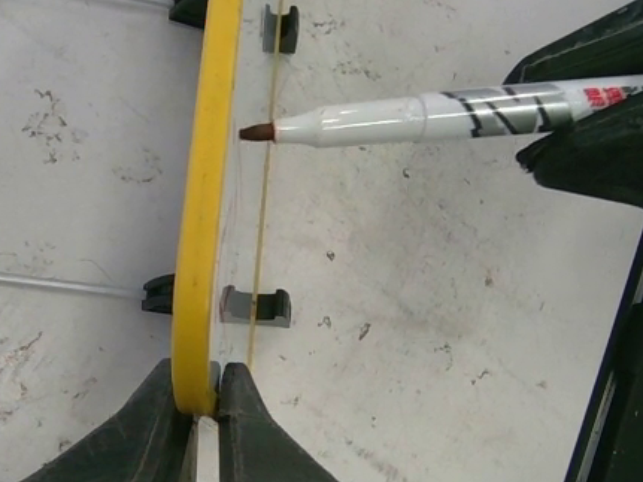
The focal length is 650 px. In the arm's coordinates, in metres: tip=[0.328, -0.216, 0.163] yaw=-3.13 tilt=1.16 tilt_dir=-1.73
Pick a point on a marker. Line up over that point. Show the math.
Marker: pixel (527, 108)
Going straight down, the gripper lands at: (94, 416)
Offset right in the picture ≈ 0.047 m
Offset up in the picture ≈ 0.048 m
Picture right, in the arm's axes = (cos(yaw), sin(yaw)) = (cos(-3.13), sin(-3.13)) = (-1.000, -0.012)
Picture up, in the arm's axes = (-sin(yaw), cos(yaw)) = (0.012, -1.000)
Move = offset right × picture right + offset up × picture up = 0.047 × (-1.000, -0.012) + 0.048 × (0.012, -1.000) = (-0.046, -0.049) m
Target = tip + move = (0.328, -0.216) + (-0.046, -0.049) = (0.282, -0.265) m
Distance to move = √((-0.046)² + (-0.049)²) = 0.067 m
Lined up before moving (within 0.02 m)? 0.067 ≥ 0.02, so no
